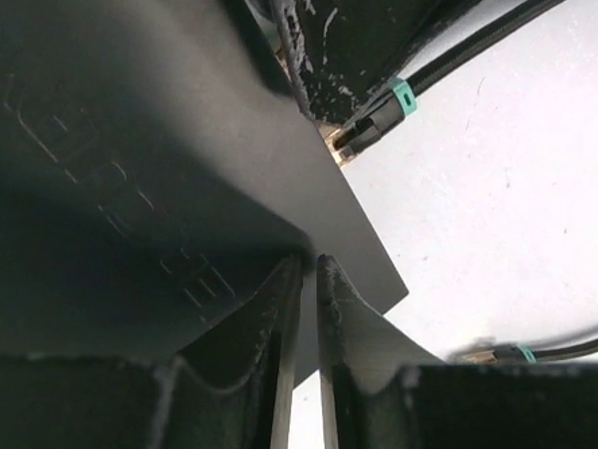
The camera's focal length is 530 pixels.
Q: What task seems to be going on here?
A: Plugging in or unplugging a cable
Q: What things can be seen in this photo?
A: A dark flat-sided object, cables with connectors, gripper fingers, a white surface
Q: Am I right that point <245, 177> is closer to the camera than point <527, 7>, or not? Answer in JSON.
A: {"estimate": true}
Q: depth check: the teal-collared plug at <380, 119> vs the black box at <76, 119>, which is farther
Answer in JSON.
A: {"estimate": "teal-collared plug"}
Q: Based on this photo, what's the distance between the teal-collared plug at <380, 119> and the black box at <76, 119>? Use m. Answer in JSON.
A: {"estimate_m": 0.089}
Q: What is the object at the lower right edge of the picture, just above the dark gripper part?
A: It is a cable connector with a black cord, lying on the white surface.
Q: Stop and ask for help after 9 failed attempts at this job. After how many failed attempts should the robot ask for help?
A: 9 failed attempts
Q: Camera distance of point <457, 289>? Use m. Answer in JSON.
A: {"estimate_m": 0.224}
